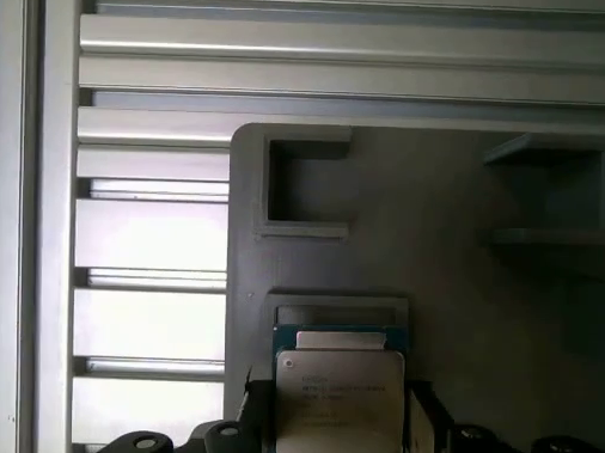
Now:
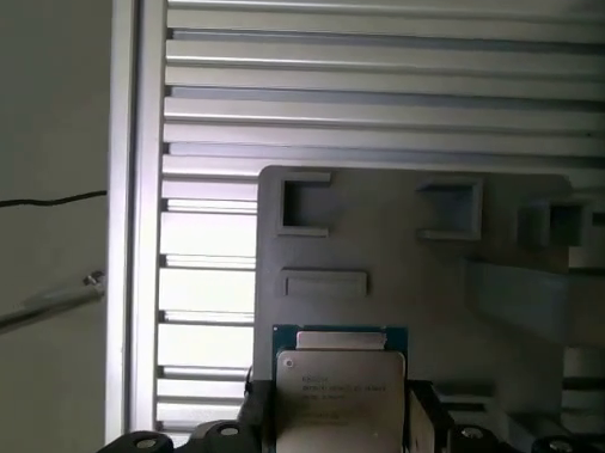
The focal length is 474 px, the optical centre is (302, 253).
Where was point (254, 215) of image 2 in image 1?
[223, 205]
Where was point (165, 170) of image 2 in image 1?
[82, 132]
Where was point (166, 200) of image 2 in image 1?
[86, 181]
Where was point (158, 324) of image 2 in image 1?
[75, 377]
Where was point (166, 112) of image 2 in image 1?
[84, 40]
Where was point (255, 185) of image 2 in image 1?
[225, 157]
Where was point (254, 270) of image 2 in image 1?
[225, 292]
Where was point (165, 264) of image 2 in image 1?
[87, 283]
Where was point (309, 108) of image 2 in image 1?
[311, 31]
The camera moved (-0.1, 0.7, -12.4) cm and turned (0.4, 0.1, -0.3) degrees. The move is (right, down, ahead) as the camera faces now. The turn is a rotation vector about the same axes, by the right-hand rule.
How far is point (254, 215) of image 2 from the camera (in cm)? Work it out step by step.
Same point in image 1: (223, 205)
Lens distortion: small
With the camera's turn undone = (223, 205) rotated by (-0.4, -0.1, 0.3) degrees = (222, 208)
Parallax in x = 222 - 254 = -32 px
Pixels from centre = 222 - 302 = -80 px
Depth = (focal length * move right - pixels from centre * move ahead) / parallax = (474 * (-0.1) - (-80) * (-12.4)) / (-32) = (-47.4 - 992) / (-32) = -1039.4 / (-32) = 32.5 cm
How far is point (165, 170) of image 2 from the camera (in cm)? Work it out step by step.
Same point in image 1: (82, 132)
Lens distortion: small
With the camera's turn undone = (82, 132) rotated by (-0.4, -0.1, 0.3) degrees = (82, 134)
Parallax in x = 82 - 165 = -83 px
Pixels from centre = 82 - 302 = -220 px
Depth = (focal length * move right - pixels from centre * move ahead) / parallax = (474 * (-0.1) - (-220) * (-12.4)) / (-83) = (-47.4 - 2728) / (-83) = -2775.4 / (-83) = 33.4 cm
